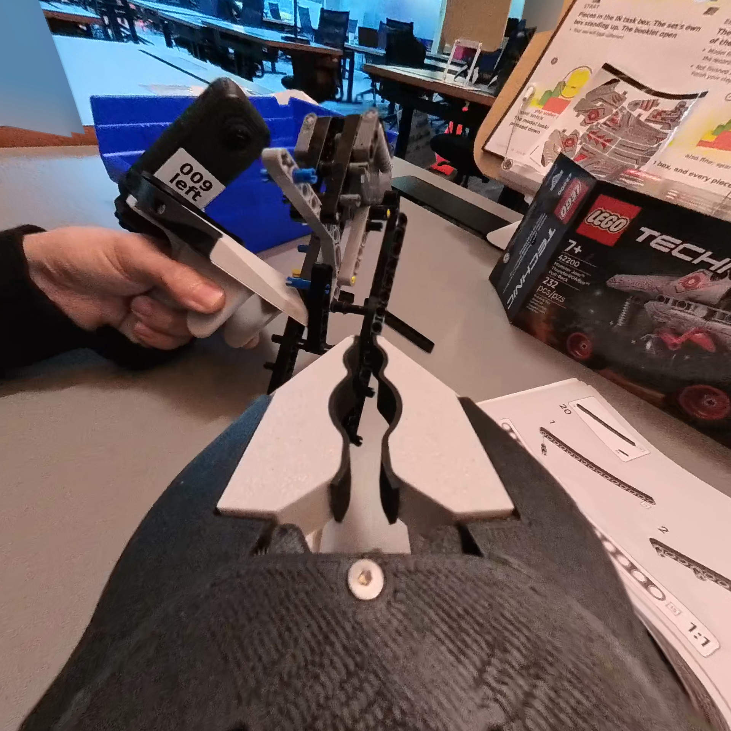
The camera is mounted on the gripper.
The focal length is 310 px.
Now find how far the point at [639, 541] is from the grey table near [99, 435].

about 329 millimetres

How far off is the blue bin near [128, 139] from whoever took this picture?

about 356 millimetres

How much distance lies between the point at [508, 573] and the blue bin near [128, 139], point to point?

about 520 millimetres

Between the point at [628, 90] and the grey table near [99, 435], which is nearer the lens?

the grey table near [99, 435]

